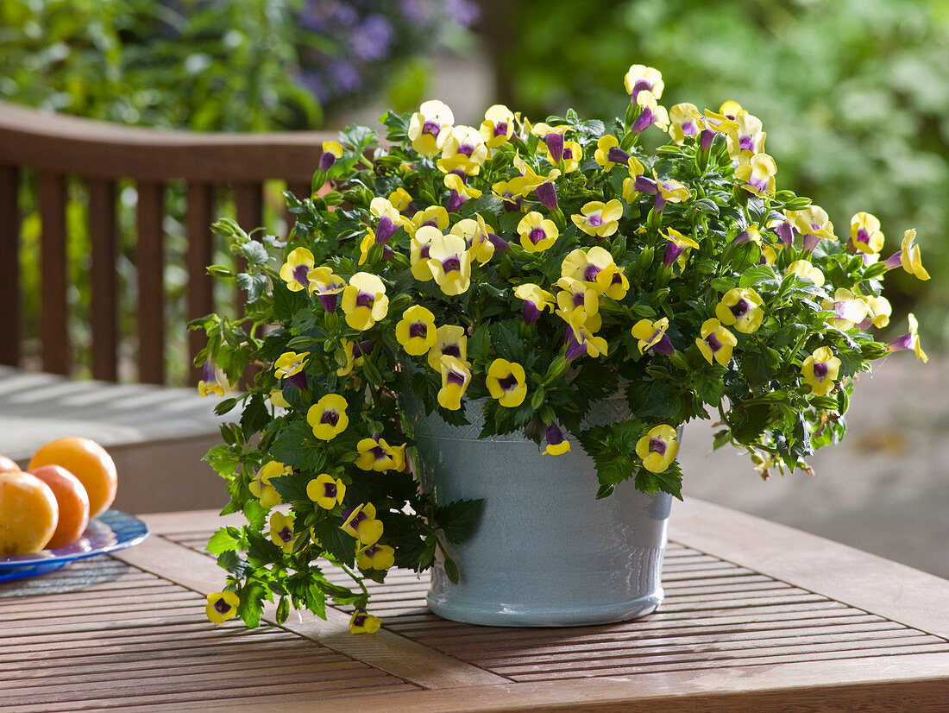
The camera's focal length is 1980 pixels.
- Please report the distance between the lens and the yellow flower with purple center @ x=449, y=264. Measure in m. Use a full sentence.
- Relative to the camera, the yellow flower with purple center @ x=449, y=264 sits at a depth of 1.21 metres.
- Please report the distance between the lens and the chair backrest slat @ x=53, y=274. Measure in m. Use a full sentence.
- Relative to the camera, the chair backrest slat @ x=53, y=274 sits at a depth of 2.51 metres.
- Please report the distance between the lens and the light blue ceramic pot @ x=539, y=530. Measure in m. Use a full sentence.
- Relative to the camera, the light blue ceramic pot @ x=539, y=530 sits at a depth of 1.29 metres.
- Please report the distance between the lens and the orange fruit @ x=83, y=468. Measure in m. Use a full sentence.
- Relative to the camera, the orange fruit @ x=83, y=468 sits at a depth of 1.51 metres.
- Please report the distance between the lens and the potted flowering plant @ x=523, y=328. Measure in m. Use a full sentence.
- Relative to the camera, the potted flowering plant @ x=523, y=328 sits at a depth of 1.22 metres.
